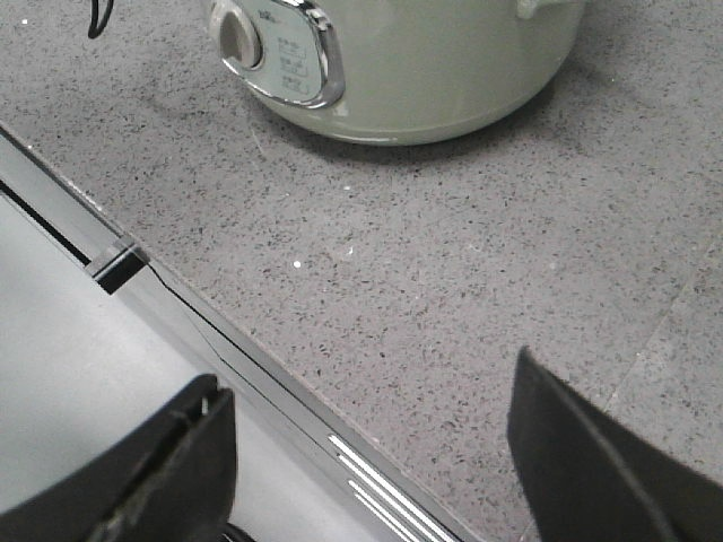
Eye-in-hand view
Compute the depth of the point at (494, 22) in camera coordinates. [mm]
approximately 278mm
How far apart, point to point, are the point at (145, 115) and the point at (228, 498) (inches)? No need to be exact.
approximately 14in
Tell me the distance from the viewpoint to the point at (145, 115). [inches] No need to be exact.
approximately 16in
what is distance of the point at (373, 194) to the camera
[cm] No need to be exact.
approximately 35cm
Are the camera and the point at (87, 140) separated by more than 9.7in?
yes
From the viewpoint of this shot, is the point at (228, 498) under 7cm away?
no
